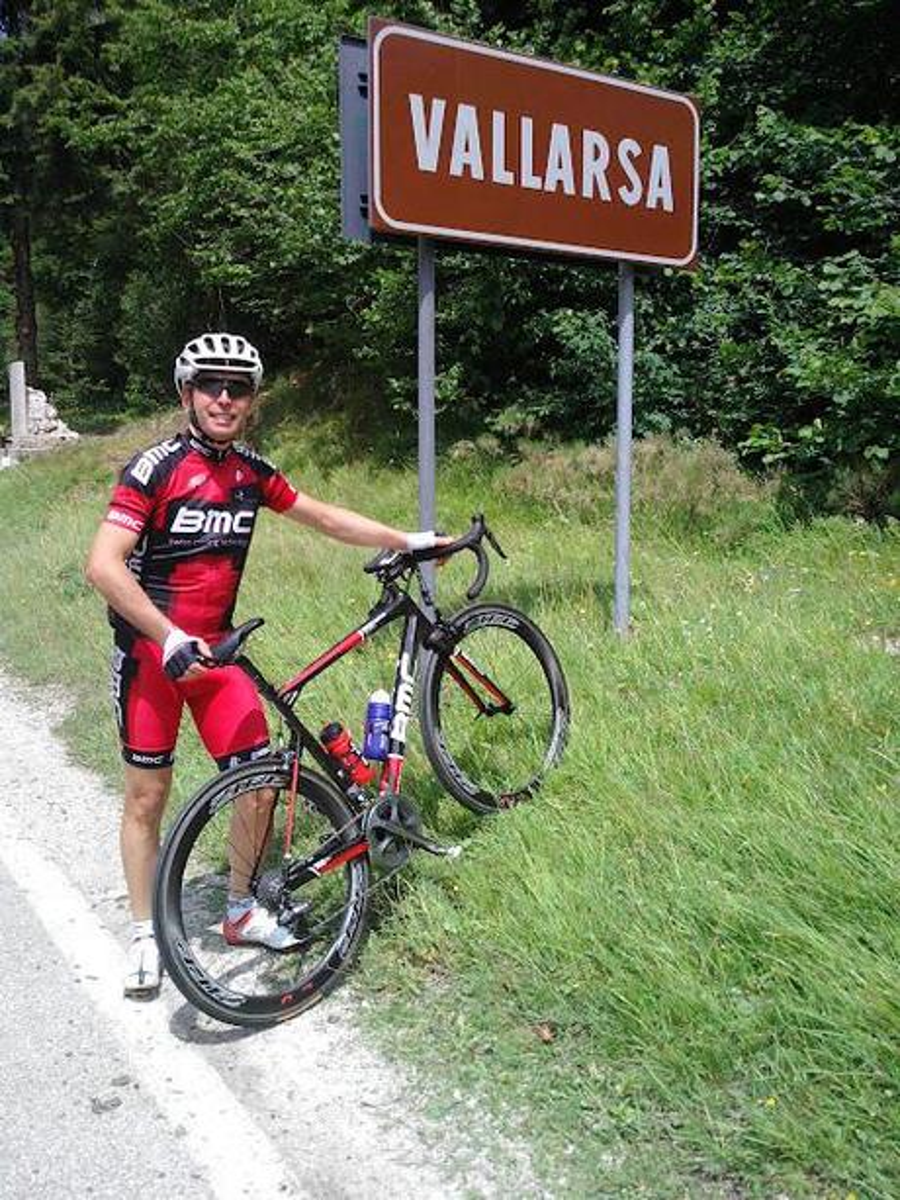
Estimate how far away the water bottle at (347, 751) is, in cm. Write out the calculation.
Edges: (325, 725), (366, 785)
Actual size ≈ 24.0 cm
Apparent size = √((366 − 325)² + (785 − 725)²) = 73 px
Focal length ≈ 1000 px
Distance from the camera = focal length × actual size ÷ apparent size = 1000 × 24.0 ÷ 73 = 328.8 cm
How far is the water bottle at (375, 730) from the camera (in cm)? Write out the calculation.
Edges: (380, 689), (374, 761)
Actual size ≈ 25.2 cm
Apparent size = √((380 − 374)² + (761 − 689)²) = 72 px
Distance from the camera = focal length × actual size ÷ apparent size = 1000 × 25.2 ÷ 72 = 350.0 cm
